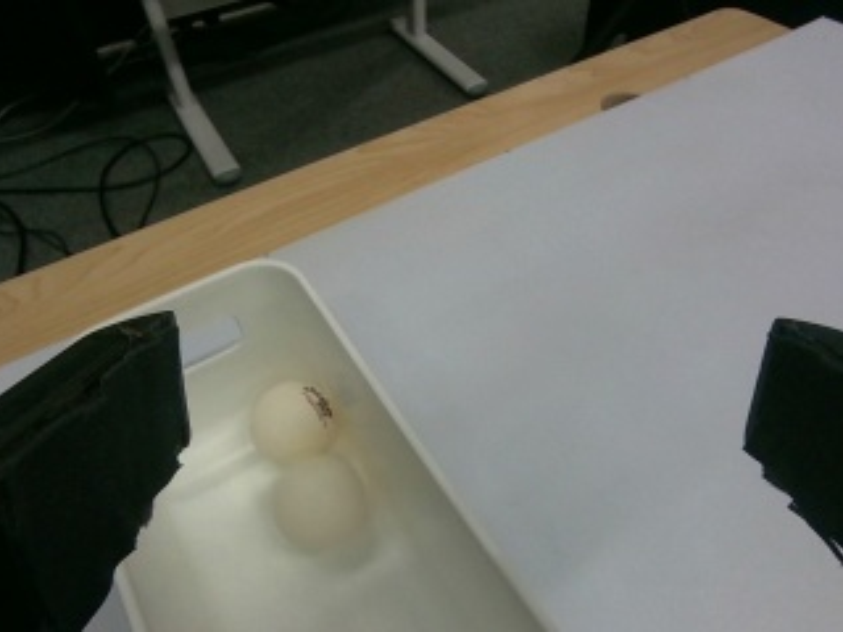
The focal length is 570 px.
- the cream ball at pixel (291, 414) width across: 0.037 meters.
- the cream ball at pixel (291, 414) distance from lens: 0.253 meters.
